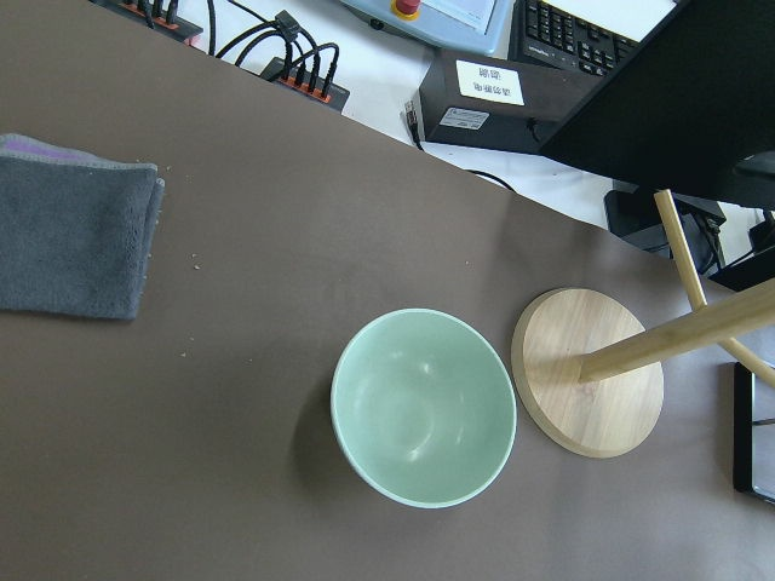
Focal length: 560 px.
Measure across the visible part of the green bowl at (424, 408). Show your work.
Physical size ≈ 13.1 cm
Edge pixels: (423, 310), (423, 506)
Apparent size = 506 − 310 = 196 px
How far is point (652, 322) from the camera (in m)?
0.537
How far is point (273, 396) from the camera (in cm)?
40.3
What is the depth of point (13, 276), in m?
0.369
